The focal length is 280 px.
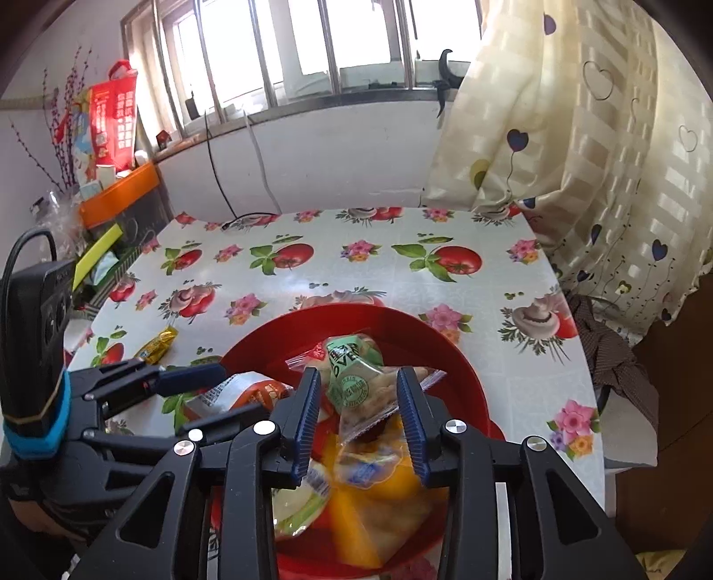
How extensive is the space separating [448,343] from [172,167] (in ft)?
2.566

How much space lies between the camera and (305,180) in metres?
0.542

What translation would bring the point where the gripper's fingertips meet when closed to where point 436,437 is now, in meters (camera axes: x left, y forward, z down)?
(-0.023, -0.056, 0.003)

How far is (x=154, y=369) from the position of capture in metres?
0.148

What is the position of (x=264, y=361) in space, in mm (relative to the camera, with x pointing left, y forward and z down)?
(88, 250, 56)

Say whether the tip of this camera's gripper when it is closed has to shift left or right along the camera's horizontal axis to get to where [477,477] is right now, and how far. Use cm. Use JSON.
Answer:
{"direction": "right", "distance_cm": 2.9}

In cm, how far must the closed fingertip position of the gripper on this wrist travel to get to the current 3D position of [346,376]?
5.6

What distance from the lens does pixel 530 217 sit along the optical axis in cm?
36.6

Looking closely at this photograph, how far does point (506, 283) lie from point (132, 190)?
0.824 metres

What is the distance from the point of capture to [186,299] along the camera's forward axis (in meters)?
0.373

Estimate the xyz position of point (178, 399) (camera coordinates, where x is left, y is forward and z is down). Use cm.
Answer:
(19.8, 24.7, 10.8)

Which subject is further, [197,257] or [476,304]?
[197,257]

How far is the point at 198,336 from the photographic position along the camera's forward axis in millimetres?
313

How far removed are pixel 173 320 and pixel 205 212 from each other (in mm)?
434

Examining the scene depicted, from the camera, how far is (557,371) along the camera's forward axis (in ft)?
0.682

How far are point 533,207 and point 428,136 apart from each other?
8.99 inches

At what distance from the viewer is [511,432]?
0.185 m

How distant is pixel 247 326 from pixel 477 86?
47.7 centimetres

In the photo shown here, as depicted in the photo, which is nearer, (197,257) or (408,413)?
(408,413)

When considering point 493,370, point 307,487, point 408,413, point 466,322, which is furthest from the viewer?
point 466,322

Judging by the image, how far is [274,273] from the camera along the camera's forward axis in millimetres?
387

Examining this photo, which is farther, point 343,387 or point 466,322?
point 466,322

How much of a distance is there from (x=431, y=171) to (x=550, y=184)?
0.222 meters

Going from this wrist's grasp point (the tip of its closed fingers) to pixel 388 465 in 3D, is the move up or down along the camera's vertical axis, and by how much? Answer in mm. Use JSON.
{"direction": "down", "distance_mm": 47}

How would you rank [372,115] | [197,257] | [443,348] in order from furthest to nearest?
[197,257], [372,115], [443,348]

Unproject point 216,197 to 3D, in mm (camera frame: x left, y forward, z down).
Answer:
(361, 609, -273)

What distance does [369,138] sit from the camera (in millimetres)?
453
